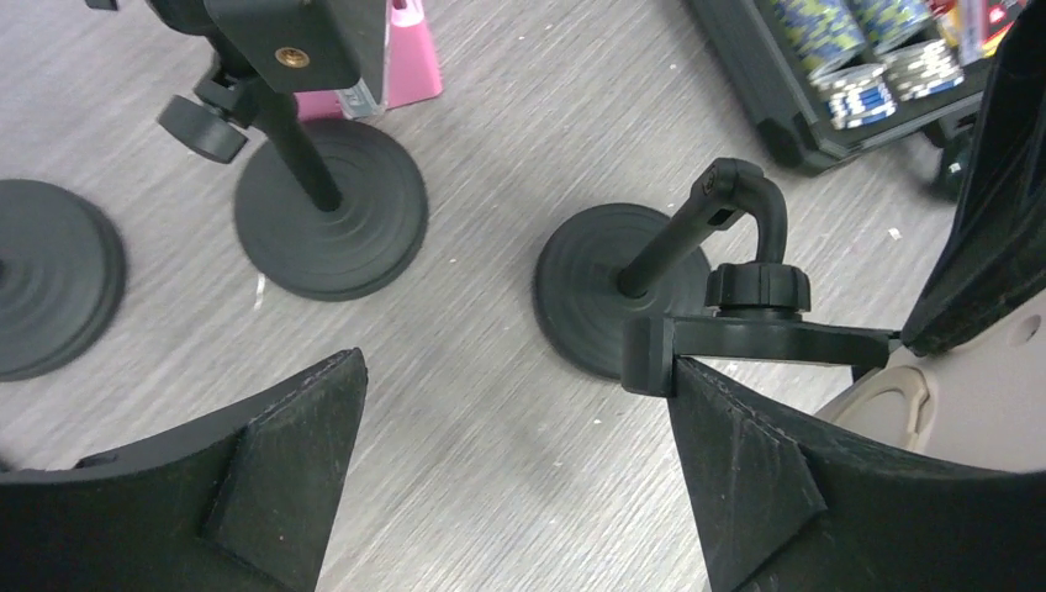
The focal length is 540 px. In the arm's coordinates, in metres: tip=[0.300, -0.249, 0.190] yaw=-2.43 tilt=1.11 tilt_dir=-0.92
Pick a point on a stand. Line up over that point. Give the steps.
Stand: pixel (63, 264)
Going straight down, the gripper lands at: (484, 396)
Gap right in the image ≈ -0.231 m
Gap up in the image ≈ 0.069 m
Image right, in the arm's axes = (cos(yaw), sin(yaw)) = (cos(-2.43), sin(-2.43)) = (-0.757, -0.653)
Image up, in the arm's axes = (-sin(yaw), cos(yaw)) = (0.653, -0.757)
Move = gap right × image right + gap up × image up = -0.231 × (-0.757, -0.653) + 0.069 × (0.653, -0.757) = (0.220, 0.099) m
Target = tip + move = (0.300, -0.249) + (0.220, 0.099) = (0.520, -0.150) m
Length of the move = √(0.220² + 0.099²) = 0.241 m
Lined up before moving (within 0.02 m)? 0.241 ≥ 0.02, so no
